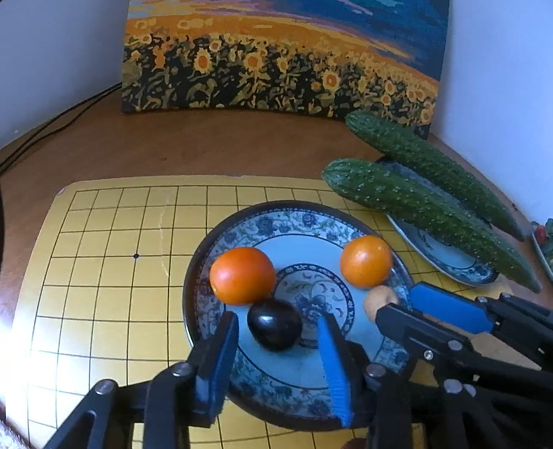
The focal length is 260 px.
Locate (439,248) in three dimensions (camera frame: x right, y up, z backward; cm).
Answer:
(15.2, -1.8, -21.1)

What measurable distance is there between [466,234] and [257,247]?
16.4 centimetres

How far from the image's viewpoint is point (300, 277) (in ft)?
0.531

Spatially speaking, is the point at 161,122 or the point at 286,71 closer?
the point at 161,122

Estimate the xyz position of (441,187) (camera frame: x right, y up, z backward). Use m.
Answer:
(0.178, 0.044, -0.244)

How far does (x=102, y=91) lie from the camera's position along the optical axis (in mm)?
283

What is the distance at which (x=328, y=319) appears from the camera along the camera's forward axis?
107 mm

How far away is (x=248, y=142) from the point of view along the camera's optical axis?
0.267 m

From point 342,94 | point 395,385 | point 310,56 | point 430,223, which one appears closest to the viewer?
point 395,385

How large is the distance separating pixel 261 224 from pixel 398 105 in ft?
1.121

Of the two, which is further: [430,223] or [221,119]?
[221,119]

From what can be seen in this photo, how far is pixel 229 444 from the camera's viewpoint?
3.65 inches

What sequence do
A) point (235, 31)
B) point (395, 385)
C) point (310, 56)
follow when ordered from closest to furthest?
point (395, 385), point (235, 31), point (310, 56)

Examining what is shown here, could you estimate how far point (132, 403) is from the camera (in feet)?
0.190

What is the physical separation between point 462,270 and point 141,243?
26.4 cm

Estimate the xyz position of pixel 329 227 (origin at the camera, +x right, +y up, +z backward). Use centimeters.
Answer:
(3.8, -0.2, -19.0)

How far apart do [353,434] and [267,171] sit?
0.707ft

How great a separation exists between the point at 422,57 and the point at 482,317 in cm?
41.8

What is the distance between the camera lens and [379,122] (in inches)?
9.45

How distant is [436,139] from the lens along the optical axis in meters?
0.450

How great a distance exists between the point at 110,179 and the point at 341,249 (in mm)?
197

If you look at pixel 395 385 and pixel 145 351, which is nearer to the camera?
pixel 395 385

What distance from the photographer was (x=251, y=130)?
0.286m
